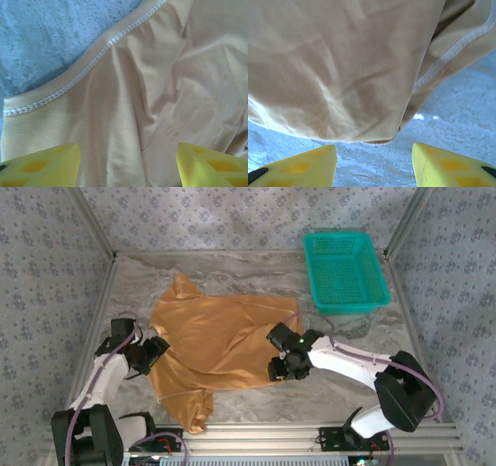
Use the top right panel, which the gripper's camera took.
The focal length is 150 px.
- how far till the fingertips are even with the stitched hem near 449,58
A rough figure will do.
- Still 3 cm.
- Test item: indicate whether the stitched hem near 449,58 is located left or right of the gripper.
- From what I can see, right.
